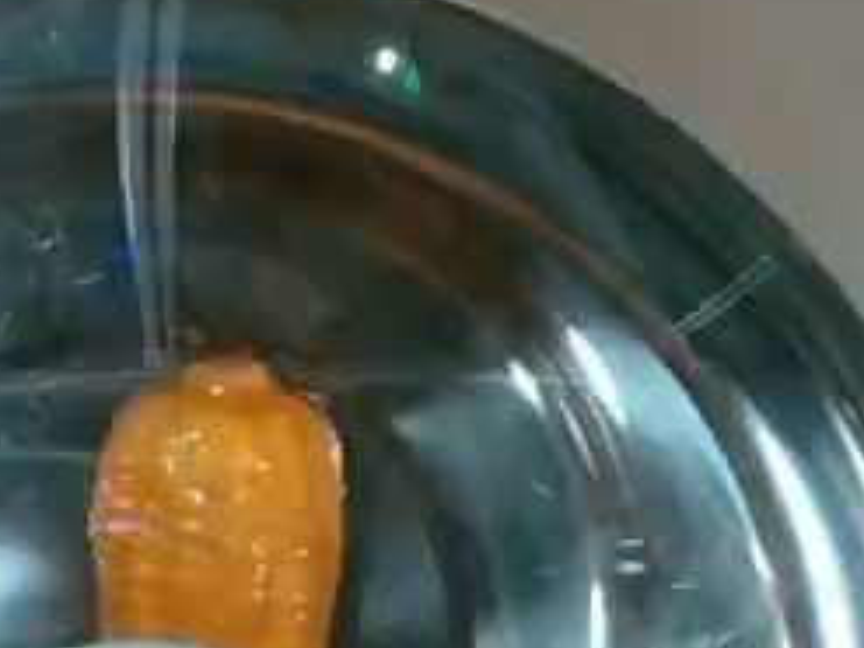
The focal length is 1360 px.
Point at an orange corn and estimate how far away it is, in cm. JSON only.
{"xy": [218, 520], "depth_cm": 24.2}
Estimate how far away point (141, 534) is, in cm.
24.5
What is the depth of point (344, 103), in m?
0.199
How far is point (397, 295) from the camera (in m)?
0.225
